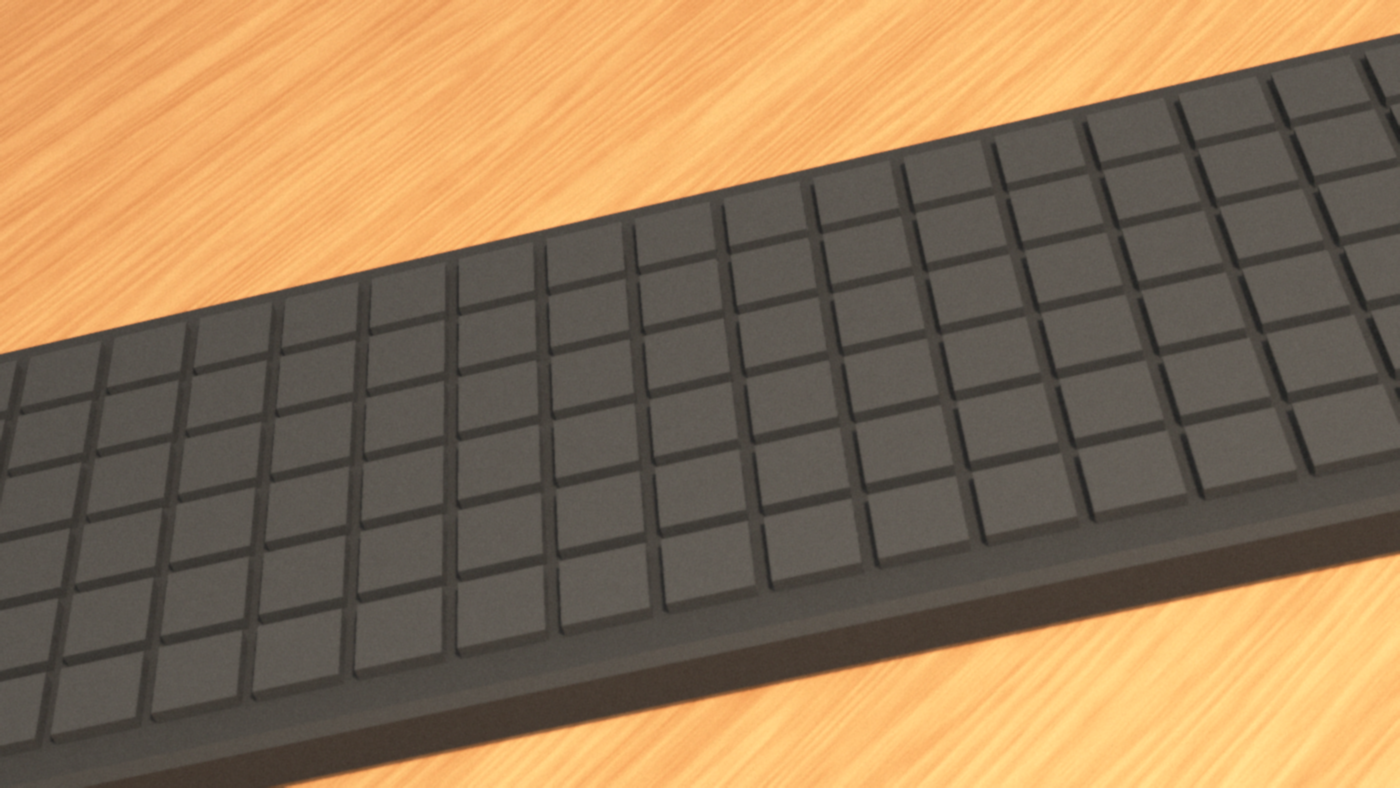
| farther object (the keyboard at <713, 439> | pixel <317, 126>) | pixel <317, 126> |
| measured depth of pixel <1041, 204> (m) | 0.501 |
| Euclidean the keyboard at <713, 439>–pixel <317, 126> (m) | 0.183 |
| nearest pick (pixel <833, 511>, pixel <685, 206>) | pixel <833, 511> |
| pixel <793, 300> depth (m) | 0.500 |
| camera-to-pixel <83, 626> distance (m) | 0.475 |
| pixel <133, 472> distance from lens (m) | 0.505 |
